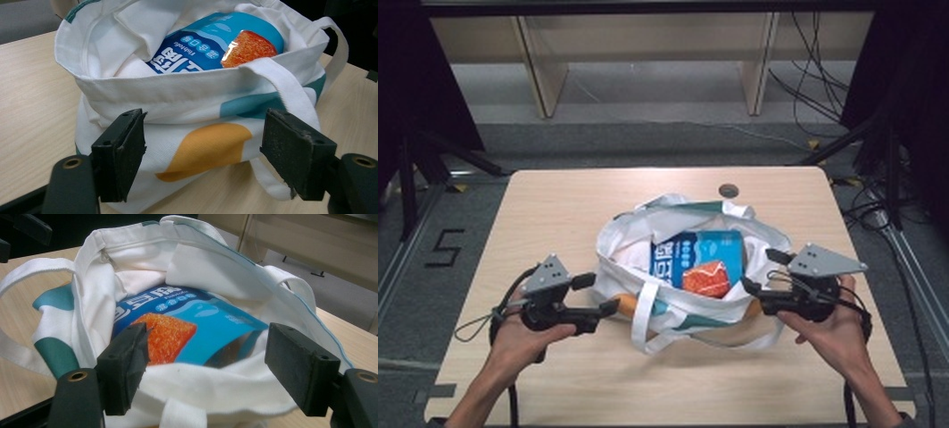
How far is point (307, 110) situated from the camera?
105 millimetres

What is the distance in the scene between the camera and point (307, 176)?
0.071 metres

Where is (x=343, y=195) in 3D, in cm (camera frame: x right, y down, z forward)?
(4.9, 2.8, 6.1)

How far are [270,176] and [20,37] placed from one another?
2123mm

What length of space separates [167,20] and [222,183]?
0.228 metres

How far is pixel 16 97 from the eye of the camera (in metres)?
0.273

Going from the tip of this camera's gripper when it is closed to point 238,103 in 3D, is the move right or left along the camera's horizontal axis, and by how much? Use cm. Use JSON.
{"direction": "right", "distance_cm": 3.0}

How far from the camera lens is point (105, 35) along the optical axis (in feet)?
0.688

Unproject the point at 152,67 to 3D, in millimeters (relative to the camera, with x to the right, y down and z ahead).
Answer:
(-44, -49, 237)

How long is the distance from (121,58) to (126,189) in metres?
0.175

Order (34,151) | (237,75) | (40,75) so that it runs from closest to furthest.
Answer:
(237,75), (34,151), (40,75)

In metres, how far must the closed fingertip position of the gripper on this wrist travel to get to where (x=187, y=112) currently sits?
0.040

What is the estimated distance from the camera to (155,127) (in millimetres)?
158

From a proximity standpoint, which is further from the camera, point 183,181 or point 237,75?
point 183,181

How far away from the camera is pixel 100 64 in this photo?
0.192 m

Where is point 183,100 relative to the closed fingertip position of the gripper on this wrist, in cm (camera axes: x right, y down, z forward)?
(-1.3, -1.3, 3.2)

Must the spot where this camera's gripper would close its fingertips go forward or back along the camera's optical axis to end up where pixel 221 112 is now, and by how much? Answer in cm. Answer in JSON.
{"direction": "forward", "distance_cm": 4.1}

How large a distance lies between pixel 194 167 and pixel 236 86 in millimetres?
73

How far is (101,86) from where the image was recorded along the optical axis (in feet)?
0.412

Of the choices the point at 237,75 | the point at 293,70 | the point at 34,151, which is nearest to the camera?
the point at 237,75

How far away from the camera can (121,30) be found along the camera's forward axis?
0.719ft

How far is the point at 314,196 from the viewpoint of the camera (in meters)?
0.073

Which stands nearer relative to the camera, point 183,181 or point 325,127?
point 183,181

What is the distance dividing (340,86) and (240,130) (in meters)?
0.349

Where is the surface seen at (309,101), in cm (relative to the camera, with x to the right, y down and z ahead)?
(6.7, -0.3, 10.8)

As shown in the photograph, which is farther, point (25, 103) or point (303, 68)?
point (25, 103)

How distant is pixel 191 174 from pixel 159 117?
6.4 centimetres
